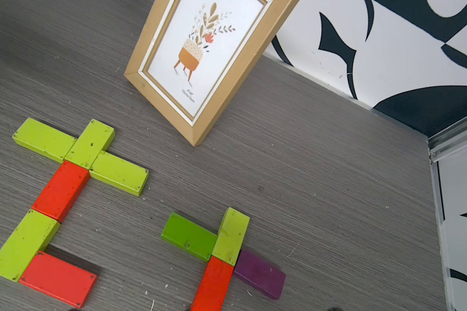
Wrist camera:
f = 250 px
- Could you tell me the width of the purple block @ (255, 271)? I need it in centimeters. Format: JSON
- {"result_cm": 3.1}
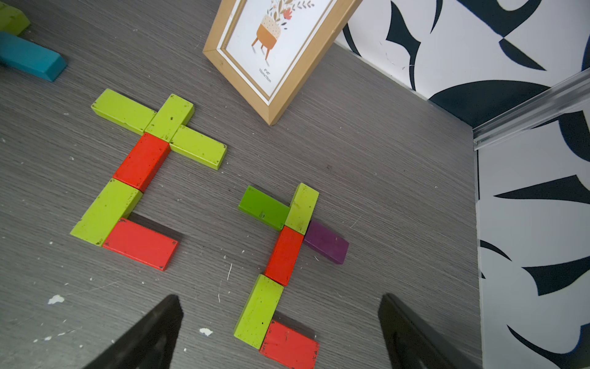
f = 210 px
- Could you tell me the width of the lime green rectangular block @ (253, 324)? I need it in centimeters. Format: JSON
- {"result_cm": 3.0}
